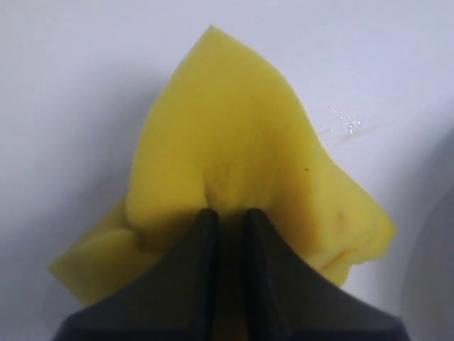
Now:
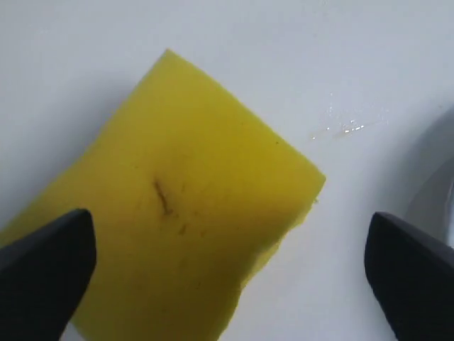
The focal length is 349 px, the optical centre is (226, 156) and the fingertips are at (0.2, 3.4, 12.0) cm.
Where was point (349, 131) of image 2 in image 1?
[356, 133]
